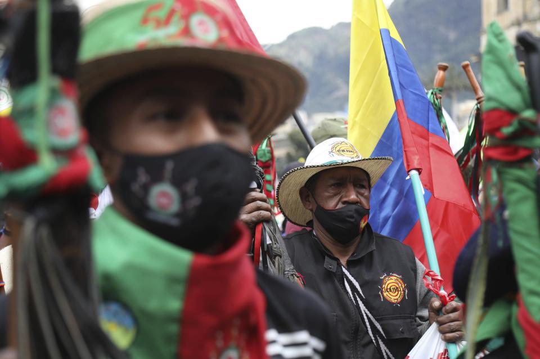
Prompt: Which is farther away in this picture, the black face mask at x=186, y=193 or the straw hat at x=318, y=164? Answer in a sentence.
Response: Out of the black face mask at x=186, y=193 and the straw hat at x=318, y=164, the one further from the camera is the straw hat.

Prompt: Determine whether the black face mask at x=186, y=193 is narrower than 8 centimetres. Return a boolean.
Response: False

